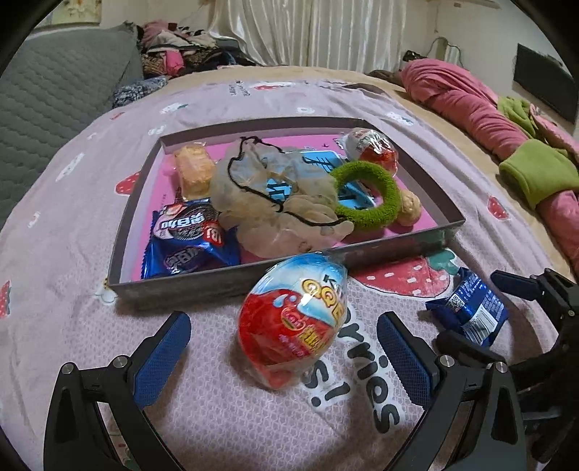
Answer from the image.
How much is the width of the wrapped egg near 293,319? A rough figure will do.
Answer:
Something like 5 centimetres.
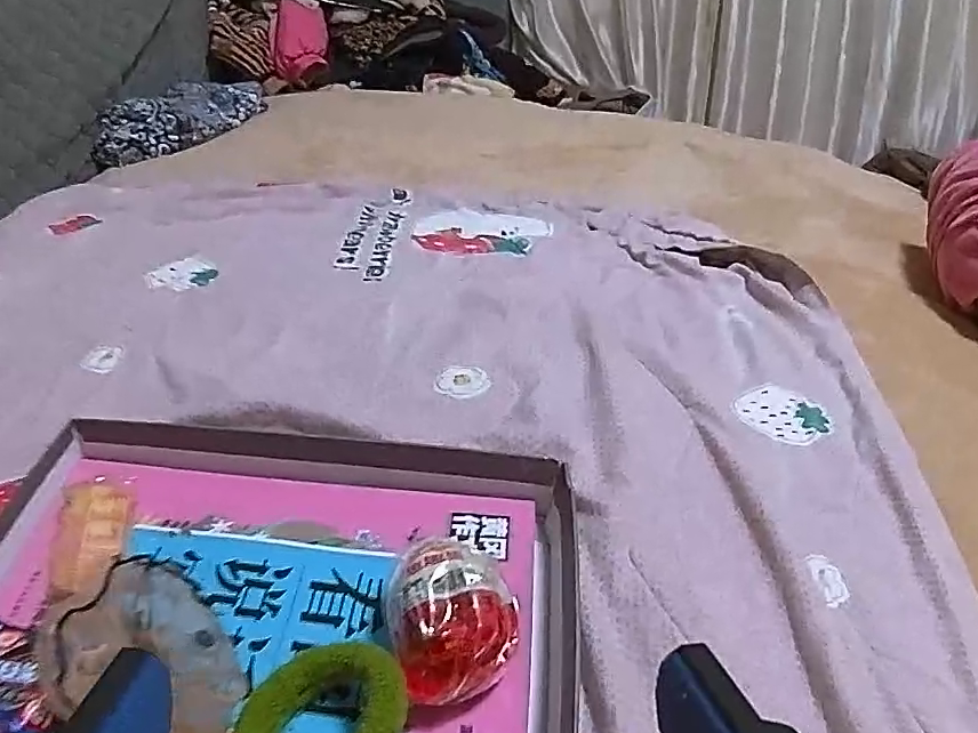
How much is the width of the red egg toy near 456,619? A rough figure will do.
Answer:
Something like 6 centimetres.
